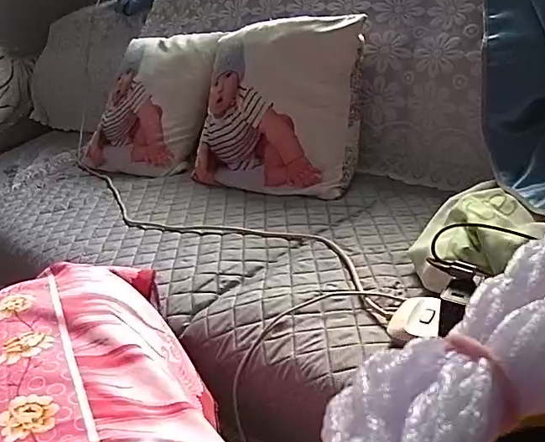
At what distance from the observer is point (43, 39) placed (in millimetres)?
2165

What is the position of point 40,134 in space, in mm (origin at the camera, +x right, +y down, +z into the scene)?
(-1019, -423, 2087)

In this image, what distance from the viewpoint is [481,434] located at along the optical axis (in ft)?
0.317

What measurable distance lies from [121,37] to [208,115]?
76.4cm

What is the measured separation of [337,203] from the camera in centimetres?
94.2

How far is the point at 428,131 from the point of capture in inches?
38.23

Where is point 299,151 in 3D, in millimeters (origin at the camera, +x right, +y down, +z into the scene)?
(48, -134, 988)

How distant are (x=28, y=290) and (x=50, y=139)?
1564 mm

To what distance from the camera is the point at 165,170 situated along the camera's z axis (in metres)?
1.219

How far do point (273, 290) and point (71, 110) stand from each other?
1.556 metres

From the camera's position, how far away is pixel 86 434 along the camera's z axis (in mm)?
312

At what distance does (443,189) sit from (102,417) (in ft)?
2.655

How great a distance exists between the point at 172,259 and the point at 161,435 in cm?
48.6

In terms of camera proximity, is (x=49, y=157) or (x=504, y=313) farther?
(x=49, y=157)

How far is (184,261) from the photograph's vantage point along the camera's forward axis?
2.591 feet

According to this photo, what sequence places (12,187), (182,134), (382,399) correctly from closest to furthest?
(382,399), (182,134), (12,187)

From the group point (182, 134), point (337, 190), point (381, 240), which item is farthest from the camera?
point (182, 134)

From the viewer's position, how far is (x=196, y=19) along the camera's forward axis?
4.604ft

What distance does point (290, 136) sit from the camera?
3.257 ft

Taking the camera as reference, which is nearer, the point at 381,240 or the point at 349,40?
the point at 381,240

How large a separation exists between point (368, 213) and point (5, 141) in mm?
1720

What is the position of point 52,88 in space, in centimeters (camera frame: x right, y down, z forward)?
(-92.3, -58.6, 196.7)

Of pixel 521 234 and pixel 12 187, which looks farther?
pixel 12 187
